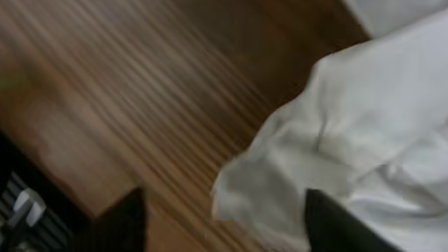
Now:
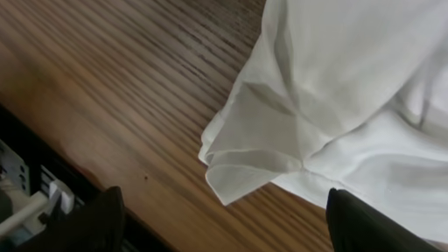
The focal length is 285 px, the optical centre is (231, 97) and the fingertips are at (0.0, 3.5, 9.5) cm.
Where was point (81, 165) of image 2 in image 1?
[58, 177]
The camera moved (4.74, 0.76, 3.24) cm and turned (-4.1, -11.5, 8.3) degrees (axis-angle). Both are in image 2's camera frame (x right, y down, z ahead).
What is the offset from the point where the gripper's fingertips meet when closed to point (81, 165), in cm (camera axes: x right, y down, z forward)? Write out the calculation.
In image 1: (58, 177)
Lens distortion: small
Corrected for the turn = (58, 177) rotated by (4.1, 11.5, -8.3) degrees = (141, 167)
Parallax in x = 141 - 81 = 60 px
Pixels from centre = 141 - 231 = -90 px
Depth = (focal length * move right - pixels from centre * move ahead) / parallax = (285 * 4.74 - (-90) * 3.24) / 60 = (1350.9 - (-291.6)) / 60 = 1642.5 / 60 = 27.4 cm
Right of the camera ≈ -14.6 cm
Down from the camera ≈ 6.7 cm
Offset = (right, down, depth) - fingertips = (-14.6, 6.7, 27.4) - (0.0, 3.5, 9.5) = (-14.6, 3.2, 17.9) cm
Between the fingers? no
